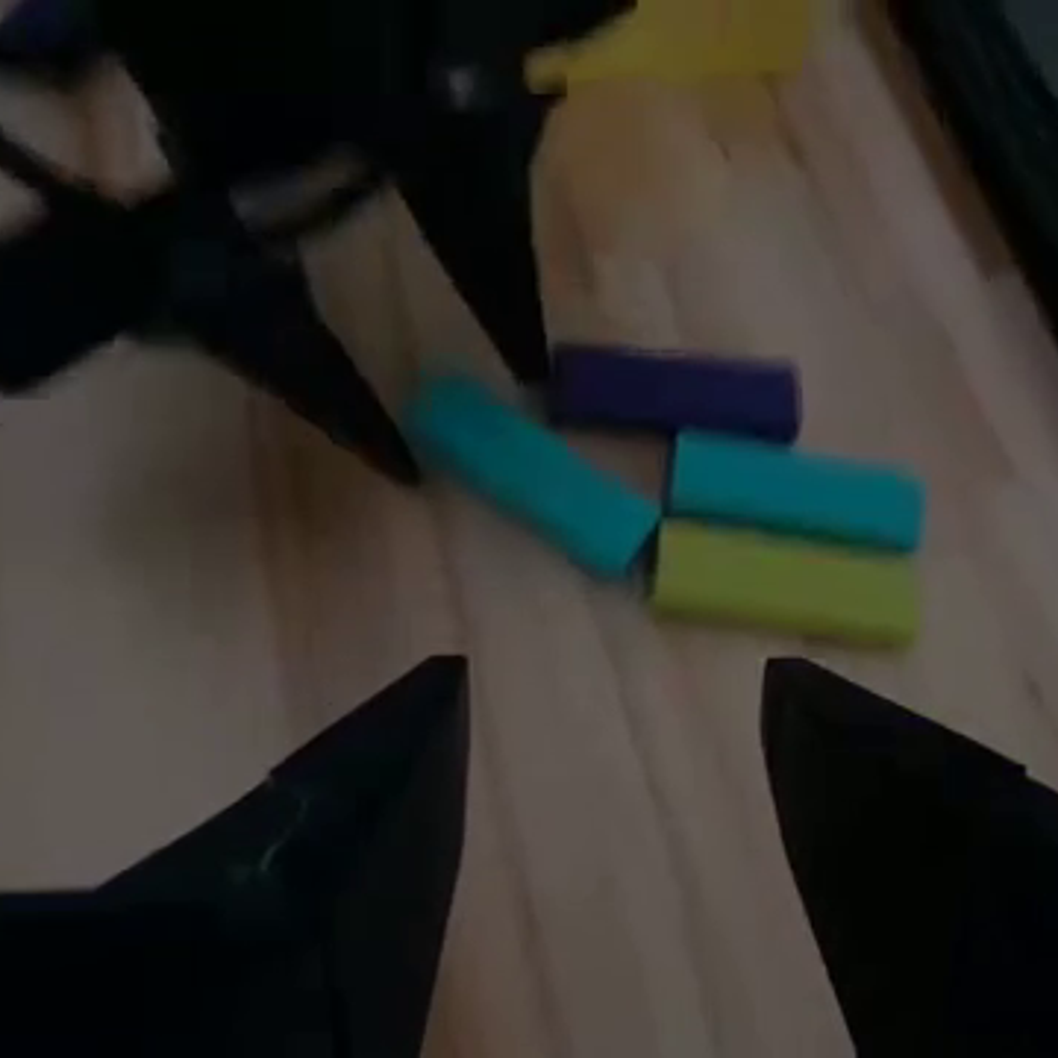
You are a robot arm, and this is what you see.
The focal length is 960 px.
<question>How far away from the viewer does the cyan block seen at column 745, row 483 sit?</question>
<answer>~275 mm</answer>
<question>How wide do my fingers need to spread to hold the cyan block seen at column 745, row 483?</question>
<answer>~25 mm</answer>
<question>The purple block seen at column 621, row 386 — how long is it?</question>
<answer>~75 mm</answer>
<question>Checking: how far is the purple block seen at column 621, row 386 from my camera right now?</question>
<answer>~283 mm</answer>
